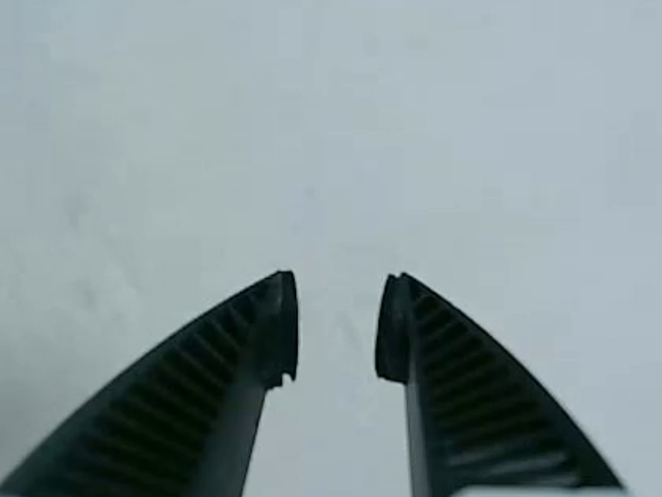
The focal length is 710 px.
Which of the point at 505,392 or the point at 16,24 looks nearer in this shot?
the point at 505,392

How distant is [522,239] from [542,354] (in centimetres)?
4.7

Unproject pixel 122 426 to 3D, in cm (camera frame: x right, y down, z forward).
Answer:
(-2.8, 2.4, 9.8)

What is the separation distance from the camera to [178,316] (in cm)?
27.3

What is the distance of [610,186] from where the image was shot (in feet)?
0.978

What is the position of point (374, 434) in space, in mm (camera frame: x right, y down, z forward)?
(16, 68, 266)

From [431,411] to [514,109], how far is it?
9.08 inches

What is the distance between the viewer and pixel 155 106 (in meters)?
0.294

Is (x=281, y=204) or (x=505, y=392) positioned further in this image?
(x=281, y=204)

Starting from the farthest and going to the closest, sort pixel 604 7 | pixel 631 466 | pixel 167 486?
pixel 604 7 > pixel 631 466 > pixel 167 486

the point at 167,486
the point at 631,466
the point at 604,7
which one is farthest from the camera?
the point at 604,7

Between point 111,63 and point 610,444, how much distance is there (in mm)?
250

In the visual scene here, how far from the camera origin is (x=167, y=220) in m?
0.282

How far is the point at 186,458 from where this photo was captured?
9.3 cm

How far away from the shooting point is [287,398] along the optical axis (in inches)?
10.53

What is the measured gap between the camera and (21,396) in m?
0.261

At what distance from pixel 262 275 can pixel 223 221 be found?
2.7cm

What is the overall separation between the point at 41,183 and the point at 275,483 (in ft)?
0.480

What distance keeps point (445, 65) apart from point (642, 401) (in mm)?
158

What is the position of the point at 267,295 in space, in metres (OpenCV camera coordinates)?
(-0.012, 0.009, 0.132)

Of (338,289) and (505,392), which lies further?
(338,289)

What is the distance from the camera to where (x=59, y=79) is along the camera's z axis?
29.4cm

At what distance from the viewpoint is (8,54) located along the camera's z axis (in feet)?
0.970
